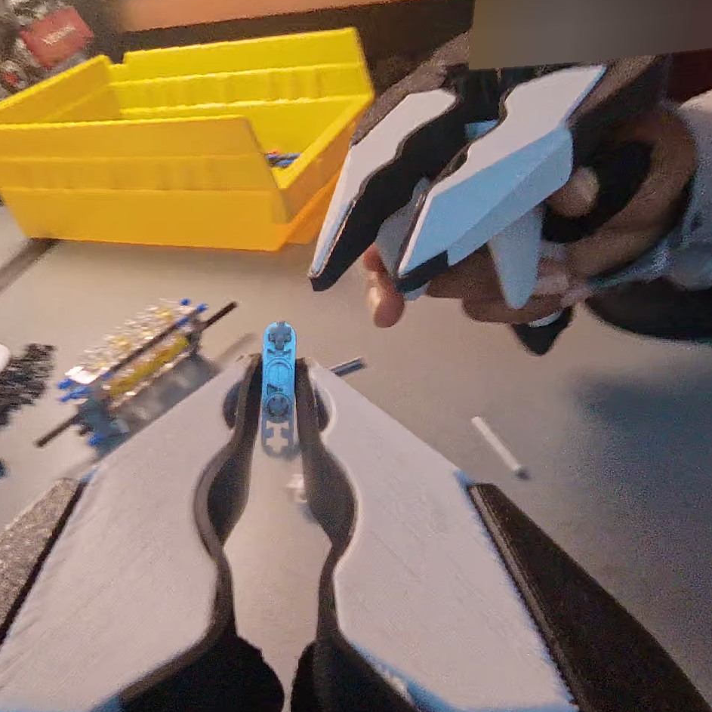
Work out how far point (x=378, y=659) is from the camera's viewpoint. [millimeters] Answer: ~66 mm
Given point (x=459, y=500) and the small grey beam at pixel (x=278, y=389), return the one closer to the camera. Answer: Point (x=459, y=500)
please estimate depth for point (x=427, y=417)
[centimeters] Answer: ~31.6 cm
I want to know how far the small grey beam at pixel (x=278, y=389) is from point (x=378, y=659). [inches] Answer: ~3.0 in
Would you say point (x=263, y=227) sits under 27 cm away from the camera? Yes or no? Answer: No
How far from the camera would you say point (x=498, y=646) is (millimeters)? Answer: ~70 mm
